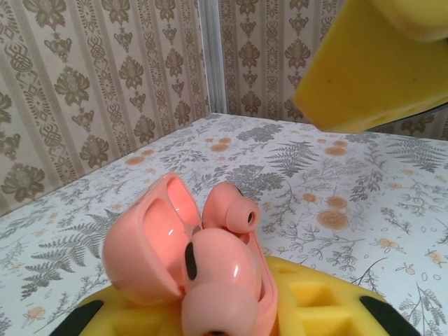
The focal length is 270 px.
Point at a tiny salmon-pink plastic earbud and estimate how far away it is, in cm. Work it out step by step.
Pixel: (229, 210)
Edge pixels: (205, 203), (259, 212)
Size in pixels = √((259 - 205)² + (212 - 203)²) = 55 px
Actual size ≈ 1.9 cm
Depth = focal length · actual size / size in pixels = 270 · 1.9 / 55 = 9.3 cm
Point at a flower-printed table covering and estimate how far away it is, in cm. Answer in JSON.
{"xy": [353, 206], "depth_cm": 38.3}
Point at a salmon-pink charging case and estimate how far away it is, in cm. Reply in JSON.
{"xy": [164, 227], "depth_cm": 7.0}
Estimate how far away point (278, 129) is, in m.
0.674
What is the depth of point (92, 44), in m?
0.535
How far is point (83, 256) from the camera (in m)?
0.337
